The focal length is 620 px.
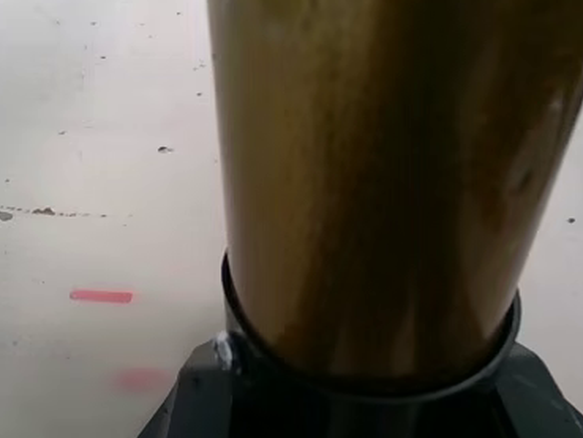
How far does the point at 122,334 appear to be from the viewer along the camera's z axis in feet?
0.354

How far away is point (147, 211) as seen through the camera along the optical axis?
5.10 inches

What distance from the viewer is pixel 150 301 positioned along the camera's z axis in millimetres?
114

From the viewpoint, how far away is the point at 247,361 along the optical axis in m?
0.066

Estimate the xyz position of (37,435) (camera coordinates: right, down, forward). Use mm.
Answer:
(-39, 33, 93)

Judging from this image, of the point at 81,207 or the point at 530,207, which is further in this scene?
the point at 81,207

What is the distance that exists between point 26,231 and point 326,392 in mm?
86

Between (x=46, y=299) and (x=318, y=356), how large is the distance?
0.070 metres

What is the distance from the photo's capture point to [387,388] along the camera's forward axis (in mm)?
61

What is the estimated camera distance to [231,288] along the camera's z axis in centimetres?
6.8

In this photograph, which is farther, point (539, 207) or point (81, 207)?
point (81, 207)

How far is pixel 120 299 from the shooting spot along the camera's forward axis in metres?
0.113

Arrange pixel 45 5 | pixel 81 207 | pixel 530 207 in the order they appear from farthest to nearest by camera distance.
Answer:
pixel 45 5 > pixel 81 207 > pixel 530 207

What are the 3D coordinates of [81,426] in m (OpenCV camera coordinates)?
(-0.033, 0.032, 0.095)

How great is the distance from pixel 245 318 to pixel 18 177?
90 millimetres

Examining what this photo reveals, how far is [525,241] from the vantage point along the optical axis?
0.058m

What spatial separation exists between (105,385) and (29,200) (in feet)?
0.159

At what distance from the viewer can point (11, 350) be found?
4.11 inches

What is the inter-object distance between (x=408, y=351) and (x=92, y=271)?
7.7 centimetres

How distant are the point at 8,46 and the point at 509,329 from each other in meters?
0.156

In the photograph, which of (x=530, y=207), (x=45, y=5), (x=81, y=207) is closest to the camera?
(x=530, y=207)

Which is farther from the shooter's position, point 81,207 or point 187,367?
point 81,207

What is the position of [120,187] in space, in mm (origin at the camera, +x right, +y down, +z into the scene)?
(-36, -7, 134)
